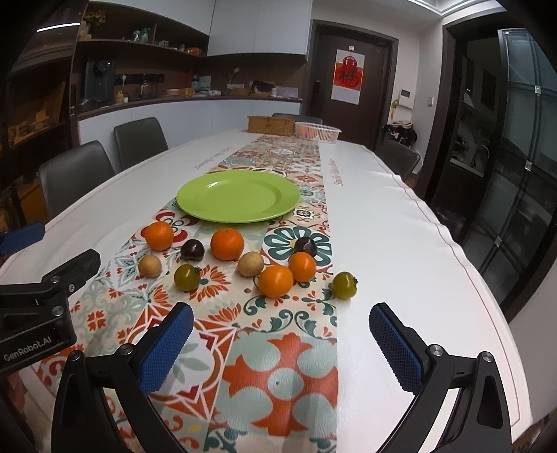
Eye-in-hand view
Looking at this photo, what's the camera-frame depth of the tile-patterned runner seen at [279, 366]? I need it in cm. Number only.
15.3
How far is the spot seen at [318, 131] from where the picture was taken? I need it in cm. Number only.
103.6
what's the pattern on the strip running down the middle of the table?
colourful floral tile patchwork
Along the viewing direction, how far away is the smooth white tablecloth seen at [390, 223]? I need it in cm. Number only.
37.3
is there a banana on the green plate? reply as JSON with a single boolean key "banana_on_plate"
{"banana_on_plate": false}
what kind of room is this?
a kitchen with a dining table
